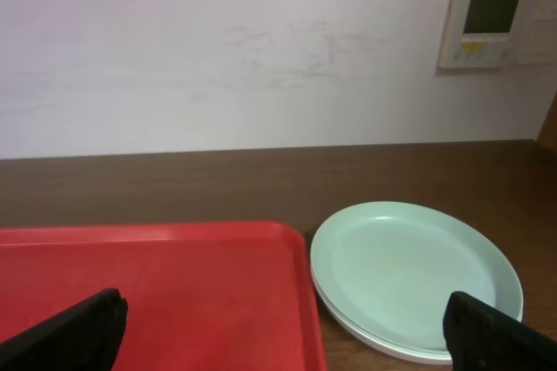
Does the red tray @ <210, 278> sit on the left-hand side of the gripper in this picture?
Yep.
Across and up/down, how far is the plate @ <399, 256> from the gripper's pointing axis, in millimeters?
The in-plane displacement from the gripper axis to the plate @ <399, 256> amounts to 122 mm right and 144 mm down.
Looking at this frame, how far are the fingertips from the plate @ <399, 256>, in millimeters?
I'd put it at 289 mm.
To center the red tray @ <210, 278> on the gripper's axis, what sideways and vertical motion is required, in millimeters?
Move the gripper 73 mm left and 154 mm down.
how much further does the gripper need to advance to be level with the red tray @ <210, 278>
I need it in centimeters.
19.3 cm more.
